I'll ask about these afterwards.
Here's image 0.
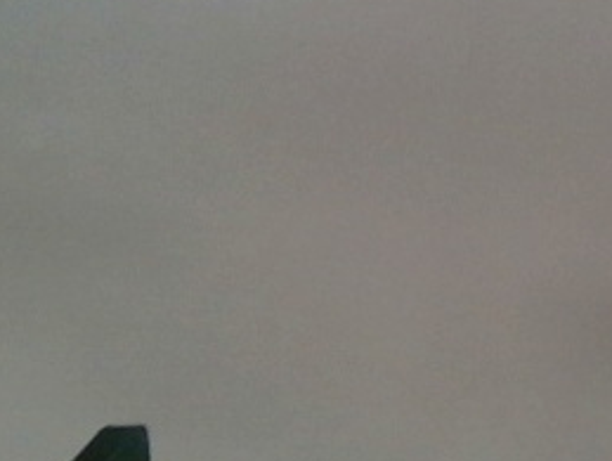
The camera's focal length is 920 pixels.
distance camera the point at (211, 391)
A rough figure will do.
670 mm from the camera.
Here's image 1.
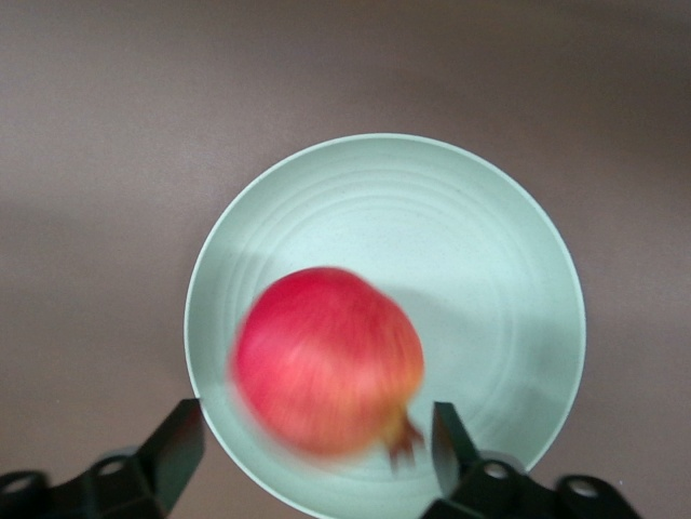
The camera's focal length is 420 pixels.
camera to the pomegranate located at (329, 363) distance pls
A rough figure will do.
Around 196 mm.
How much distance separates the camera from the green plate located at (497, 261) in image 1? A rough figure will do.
It's about 259 mm away.
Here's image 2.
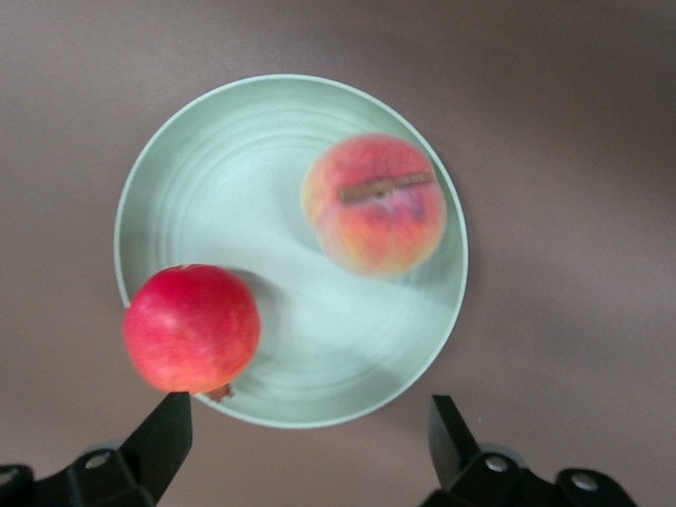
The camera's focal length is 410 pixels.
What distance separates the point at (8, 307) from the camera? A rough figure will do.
Approximately 316 mm.
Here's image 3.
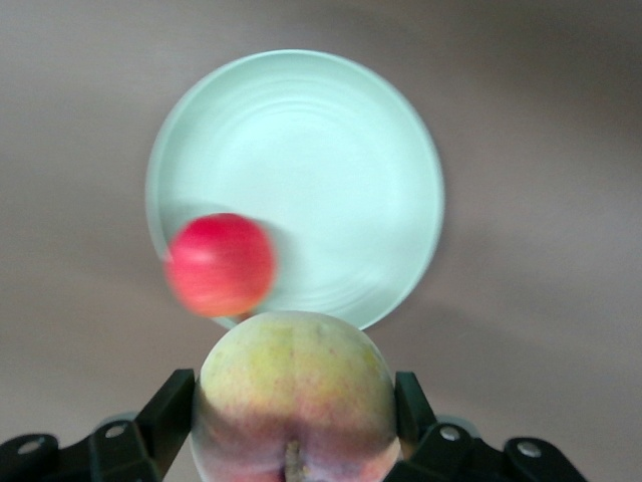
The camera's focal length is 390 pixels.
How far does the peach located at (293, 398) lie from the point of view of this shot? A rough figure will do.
Roughly 125 mm.
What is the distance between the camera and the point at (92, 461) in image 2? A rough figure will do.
It's about 105 mm away.
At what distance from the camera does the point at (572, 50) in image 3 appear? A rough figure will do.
294 mm.
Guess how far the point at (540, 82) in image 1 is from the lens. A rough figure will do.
Close to 261 mm.
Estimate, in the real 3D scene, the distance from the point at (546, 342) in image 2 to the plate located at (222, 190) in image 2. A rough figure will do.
250 mm or so.
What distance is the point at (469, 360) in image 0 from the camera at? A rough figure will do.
Estimated at 619 mm.
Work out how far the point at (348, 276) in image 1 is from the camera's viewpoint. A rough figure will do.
Roughly 228 mm.
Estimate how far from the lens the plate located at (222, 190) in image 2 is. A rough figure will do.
281 mm, roughly.
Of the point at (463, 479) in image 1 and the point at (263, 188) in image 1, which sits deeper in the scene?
It would be the point at (263, 188) in image 1.
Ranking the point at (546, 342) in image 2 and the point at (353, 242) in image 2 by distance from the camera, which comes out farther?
It would be the point at (546, 342) in image 2.
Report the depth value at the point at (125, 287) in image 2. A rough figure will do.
About 275 mm from the camera.
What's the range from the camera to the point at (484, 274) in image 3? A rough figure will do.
329 mm, roughly.
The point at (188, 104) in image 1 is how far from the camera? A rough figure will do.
Estimated at 273 mm.
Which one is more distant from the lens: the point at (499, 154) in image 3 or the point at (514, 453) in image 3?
It would be the point at (499, 154) in image 3.
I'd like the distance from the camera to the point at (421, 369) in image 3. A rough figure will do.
348 mm or so.
